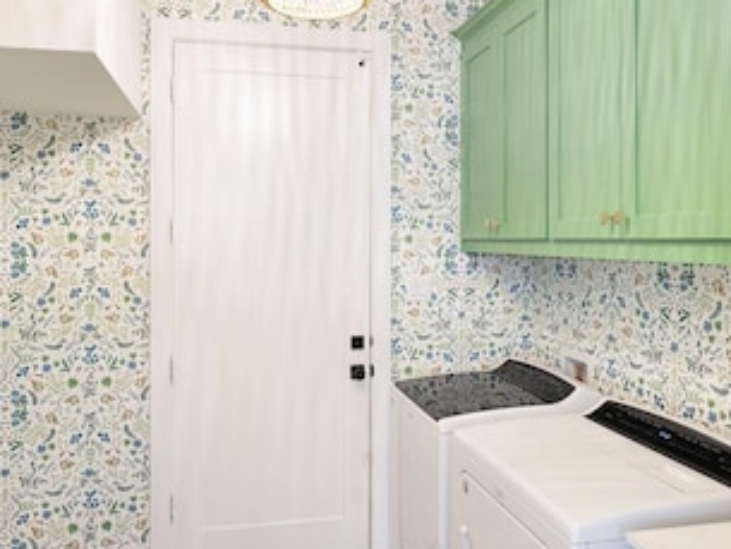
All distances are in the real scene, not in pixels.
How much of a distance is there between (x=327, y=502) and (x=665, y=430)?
151 centimetres

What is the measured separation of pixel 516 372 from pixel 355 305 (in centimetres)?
72

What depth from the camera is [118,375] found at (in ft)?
8.75

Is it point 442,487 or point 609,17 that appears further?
point 442,487

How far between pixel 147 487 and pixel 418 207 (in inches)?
63.5

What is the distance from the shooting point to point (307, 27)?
8.84 ft

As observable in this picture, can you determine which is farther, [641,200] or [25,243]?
[25,243]

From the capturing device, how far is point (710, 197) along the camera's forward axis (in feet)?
4.54

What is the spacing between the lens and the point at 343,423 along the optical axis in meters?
2.89

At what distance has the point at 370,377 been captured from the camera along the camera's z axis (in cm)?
288

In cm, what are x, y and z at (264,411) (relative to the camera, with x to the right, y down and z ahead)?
(-42, 56, 282)

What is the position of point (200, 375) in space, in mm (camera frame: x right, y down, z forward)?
(-683, 405, 2748)

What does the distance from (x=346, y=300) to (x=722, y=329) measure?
1.44 meters

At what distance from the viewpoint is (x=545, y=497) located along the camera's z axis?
1542 millimetres

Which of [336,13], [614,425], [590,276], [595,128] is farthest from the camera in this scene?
[590,276]

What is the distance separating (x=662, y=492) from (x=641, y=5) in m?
1.16

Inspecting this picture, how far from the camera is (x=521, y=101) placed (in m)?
2.25

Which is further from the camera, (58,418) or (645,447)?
(58,418)

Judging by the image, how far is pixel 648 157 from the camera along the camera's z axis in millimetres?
1593

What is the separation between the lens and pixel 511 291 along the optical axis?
2969 mm

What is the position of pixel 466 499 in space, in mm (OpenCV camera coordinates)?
(296, 654, 1991)

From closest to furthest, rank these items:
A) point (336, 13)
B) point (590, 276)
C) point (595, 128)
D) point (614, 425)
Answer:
point (336, 13) → point (595, 128) → point (614, 425) → point (590, 276)

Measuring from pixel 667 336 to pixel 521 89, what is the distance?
3.11 feet
